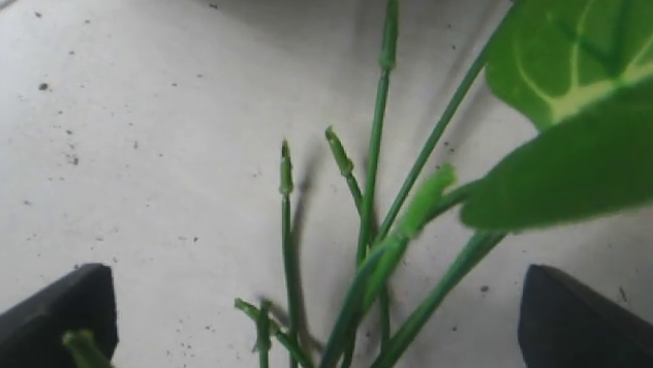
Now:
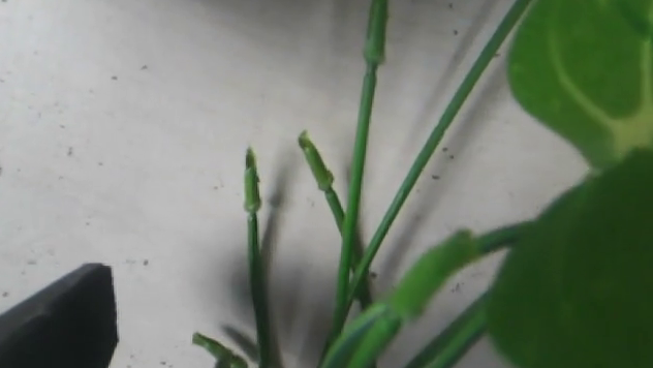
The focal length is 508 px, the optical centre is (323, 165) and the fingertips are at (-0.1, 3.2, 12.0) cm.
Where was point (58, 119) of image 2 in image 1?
[127, 118]
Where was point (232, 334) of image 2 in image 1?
[267, 302]
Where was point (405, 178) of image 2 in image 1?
[413, 166]
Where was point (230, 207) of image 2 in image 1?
[266, 192]
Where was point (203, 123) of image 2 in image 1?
[245, 120]
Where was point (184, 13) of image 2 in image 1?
[232, 32]
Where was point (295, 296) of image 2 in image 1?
[320, 269]
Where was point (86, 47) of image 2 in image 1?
[152, 59]
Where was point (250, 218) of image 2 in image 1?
[284, 200]
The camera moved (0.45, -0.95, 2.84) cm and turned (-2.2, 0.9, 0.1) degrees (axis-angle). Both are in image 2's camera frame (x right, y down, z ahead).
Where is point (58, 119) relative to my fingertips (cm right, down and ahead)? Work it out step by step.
Same point in image 1: (127, 118)
Lens distortion: small
Without the rotation = (127, 118) rotated by (2.2, -0.9, -0.1) degrees = (117, 98)
Shift in x = 117 − 58 = 59 px
Pixels from centre = 117 − 323 = -206 px
Depth = (focal length × move right − pixels from centre × move ahead) / shift = (508 × 0.45 − (-206) × 2.84) / 59 = (228.6 − (-585.04)) / 59 = 813.64 / 59 = 13.8 cm
Right of the camera = (x − centre x) × depth / focal length = (58 − 323) × 13.8 / 508 = -7.2 cm
Down from the camera = (y − centre y) × depth / focal length = (119 − 165) × 13.8 / 508 = -1.2 cm
From the fingertips = (right, down, depth) − fingertips = (-7.2, -1.2, 13.8) − (-0.1, 3.2, 12.0) = (-7.1, -4.4, 1.8) cm
Between the fingers? no
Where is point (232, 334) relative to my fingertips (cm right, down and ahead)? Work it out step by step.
Same point in image 1: (267, 302)
Lens distortion: small
Without the rotation = (267, 302) rotated by (2.2, -0.9, -0.1) degrees = (260, 282)
Shift in y = 282 − 334 = -52 px
Pixels from centre = 282 − 165 = 117 px
Depth = (focal length × move down − pixels from centre × move ahead) / shift = (508 × (-0.95) − 117 × 2.84) / (-52) = (-482.6 − 332.28) / (-52) = -814.88 / (-52) = 15.7 cm
Right of the camera = (x − centre x) × depth / focal length = (232 − 323) × 15.7 / 508 = -2.8 cm
Down from the camera = (y − centre y) × depth / focal length = (334 − 165) × 15.7 / 508 = 5.2 cm
From the fingertips = (right, down, depth) − fingertips = (-2.8, 5.2, 15.7) − (-0.1, 3.2, 12.0) = (-2.7, 2.0, 3.7) cm
Between the fingers? no
